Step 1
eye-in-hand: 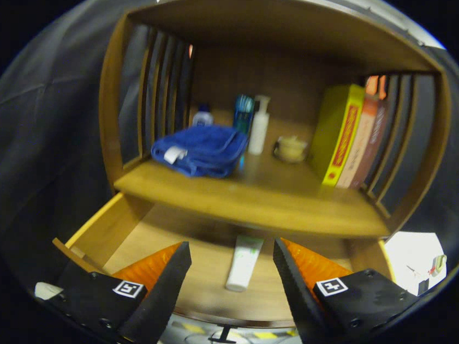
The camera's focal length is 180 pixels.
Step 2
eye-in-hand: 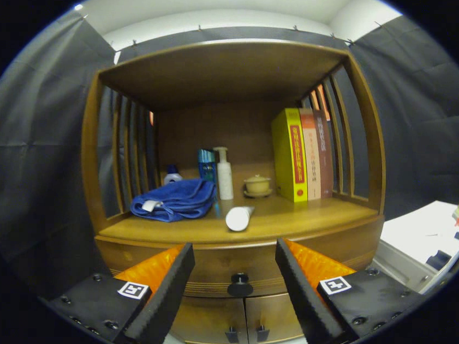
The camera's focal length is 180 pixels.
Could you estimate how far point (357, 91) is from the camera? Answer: 10.3 in
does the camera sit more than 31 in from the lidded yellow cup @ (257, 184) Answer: Nope
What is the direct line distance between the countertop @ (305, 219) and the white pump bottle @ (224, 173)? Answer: 12.5 in
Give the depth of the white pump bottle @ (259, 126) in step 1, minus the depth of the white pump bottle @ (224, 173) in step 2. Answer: -3.0 in
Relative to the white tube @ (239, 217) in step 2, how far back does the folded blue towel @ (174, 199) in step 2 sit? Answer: 3.5 in
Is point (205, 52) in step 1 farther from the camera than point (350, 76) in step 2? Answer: Yep
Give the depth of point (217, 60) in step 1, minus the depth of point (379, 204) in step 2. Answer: 8.6 in
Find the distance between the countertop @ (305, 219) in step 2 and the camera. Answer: 11.8 in
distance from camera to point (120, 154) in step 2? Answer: 15.2 in
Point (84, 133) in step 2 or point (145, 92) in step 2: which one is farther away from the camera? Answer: Point (145, 92) in step 2
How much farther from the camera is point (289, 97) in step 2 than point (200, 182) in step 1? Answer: 8.1 in
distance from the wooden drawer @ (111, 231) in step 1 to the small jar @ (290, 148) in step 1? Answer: 19.0 in
